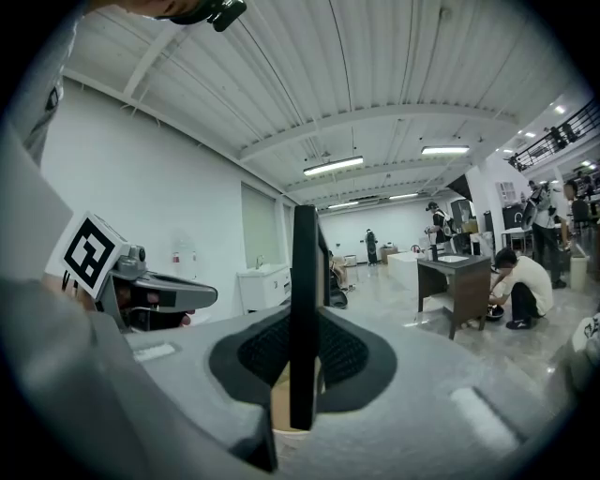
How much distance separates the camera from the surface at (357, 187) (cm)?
about 452 cm
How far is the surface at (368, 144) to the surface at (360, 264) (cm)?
about 403 cm
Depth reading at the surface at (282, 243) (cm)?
about 394 cm
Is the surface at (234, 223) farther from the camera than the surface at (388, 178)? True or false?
false
